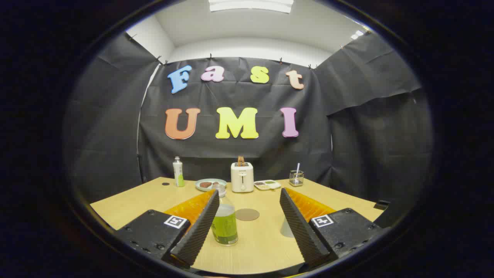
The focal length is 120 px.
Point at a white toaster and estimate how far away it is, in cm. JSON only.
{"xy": [242, 177], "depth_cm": 62.4}
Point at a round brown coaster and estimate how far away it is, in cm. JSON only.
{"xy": [247, 214], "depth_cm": 37.2}
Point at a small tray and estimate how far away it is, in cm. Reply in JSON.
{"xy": [267, 185], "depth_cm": 69.5}
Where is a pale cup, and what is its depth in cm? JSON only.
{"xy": [286, 228], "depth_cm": 23.4}
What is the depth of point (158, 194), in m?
0.423
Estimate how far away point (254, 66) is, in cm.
102.6
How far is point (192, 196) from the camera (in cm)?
49.8
